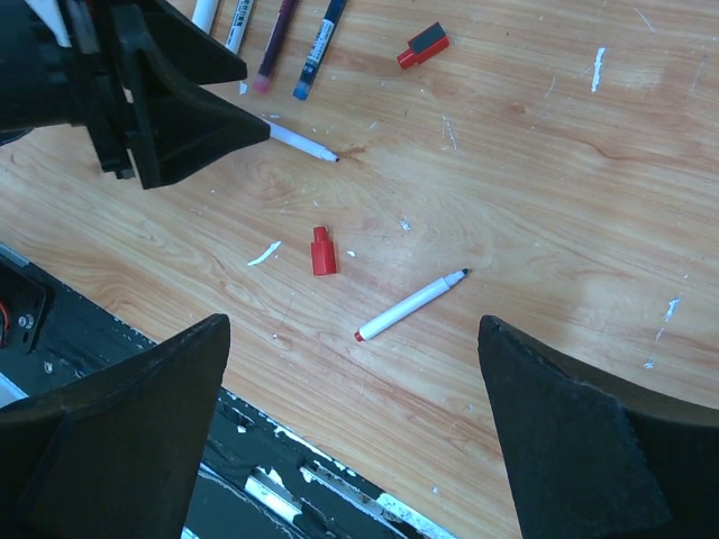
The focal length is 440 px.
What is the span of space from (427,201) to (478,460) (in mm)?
166

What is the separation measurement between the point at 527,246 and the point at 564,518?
195 mm

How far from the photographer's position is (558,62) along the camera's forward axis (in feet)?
0.856

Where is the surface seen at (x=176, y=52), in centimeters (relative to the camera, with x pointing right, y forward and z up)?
(-10.9, 26.2, 13.0)

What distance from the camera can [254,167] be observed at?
0.340 meters

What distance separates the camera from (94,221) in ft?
1.334

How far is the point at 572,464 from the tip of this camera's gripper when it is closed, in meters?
0.083

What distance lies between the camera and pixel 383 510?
0.290m

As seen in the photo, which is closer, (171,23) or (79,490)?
(79,490)

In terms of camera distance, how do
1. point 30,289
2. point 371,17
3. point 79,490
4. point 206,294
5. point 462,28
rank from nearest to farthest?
1. point 79,490
2. point 462,28
3. point 371,17
4. point 206,294
5. point 30,289

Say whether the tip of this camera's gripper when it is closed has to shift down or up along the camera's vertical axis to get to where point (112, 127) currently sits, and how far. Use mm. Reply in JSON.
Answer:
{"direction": "up", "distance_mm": 90}

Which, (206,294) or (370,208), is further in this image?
(206,294)

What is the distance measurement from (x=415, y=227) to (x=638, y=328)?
141mm

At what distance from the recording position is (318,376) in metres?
0.312

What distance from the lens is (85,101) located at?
0.652 ft

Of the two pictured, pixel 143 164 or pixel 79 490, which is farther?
pixel 143 164

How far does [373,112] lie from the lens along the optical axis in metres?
0.305

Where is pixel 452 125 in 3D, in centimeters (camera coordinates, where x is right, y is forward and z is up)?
(6.2, 28.4, 9.2)

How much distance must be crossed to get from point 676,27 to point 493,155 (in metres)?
0.115

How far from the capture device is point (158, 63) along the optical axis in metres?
0.188

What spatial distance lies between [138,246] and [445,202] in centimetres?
27.0

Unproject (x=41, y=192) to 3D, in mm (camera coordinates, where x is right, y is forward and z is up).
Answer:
(-320, 438, 75)

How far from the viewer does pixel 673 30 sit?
0.240 metres

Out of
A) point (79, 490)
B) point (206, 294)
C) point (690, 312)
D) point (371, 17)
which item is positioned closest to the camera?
point (79, 490)

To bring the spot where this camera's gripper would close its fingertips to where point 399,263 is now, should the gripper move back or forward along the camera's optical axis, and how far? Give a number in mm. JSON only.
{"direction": "forward", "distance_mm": 144}

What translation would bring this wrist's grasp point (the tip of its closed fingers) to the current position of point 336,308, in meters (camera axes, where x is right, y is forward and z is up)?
(-0.008, 0.160, -0.010)

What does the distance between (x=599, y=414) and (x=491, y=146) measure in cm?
22.7
